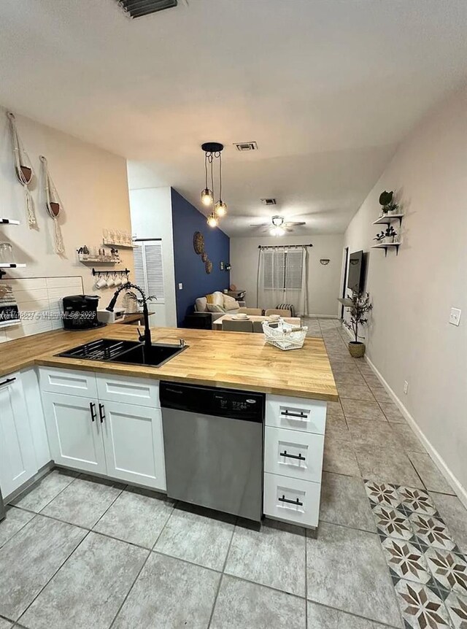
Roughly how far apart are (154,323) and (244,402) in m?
4.03

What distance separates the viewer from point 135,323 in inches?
125

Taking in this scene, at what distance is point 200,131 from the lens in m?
2.68

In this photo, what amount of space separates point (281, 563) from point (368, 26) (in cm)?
284

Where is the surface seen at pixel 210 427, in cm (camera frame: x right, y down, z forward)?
(-12, 61, 143)

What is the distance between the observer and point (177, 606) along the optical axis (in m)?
1.17

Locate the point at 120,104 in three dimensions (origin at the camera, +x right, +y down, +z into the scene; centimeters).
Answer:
(-92, -169, 216)

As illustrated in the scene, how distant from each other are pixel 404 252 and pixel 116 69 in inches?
117

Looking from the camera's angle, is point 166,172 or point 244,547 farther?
point 166,172

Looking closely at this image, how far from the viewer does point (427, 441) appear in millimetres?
2166

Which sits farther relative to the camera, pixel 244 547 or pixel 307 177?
pixel 307 177

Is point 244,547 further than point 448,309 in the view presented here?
No

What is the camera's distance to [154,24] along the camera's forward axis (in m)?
1.43

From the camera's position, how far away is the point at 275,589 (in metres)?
1.24

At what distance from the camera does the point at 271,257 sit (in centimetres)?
814

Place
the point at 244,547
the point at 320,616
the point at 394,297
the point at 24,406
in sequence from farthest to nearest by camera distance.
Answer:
the point at 394,297 → the point at 24,406 → the point at 244,547 → the point at 320,616

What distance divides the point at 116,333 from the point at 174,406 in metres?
1.15

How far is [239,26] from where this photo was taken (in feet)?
4.75

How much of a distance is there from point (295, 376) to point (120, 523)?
1.33 m

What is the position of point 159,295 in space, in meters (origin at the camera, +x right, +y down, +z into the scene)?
(-1.38, -0.35, 4.99)

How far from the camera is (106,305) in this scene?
9.86 feet

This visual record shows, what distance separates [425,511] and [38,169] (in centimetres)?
380

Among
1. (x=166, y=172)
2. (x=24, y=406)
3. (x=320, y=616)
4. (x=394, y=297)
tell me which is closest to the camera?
(x=320, y=616)
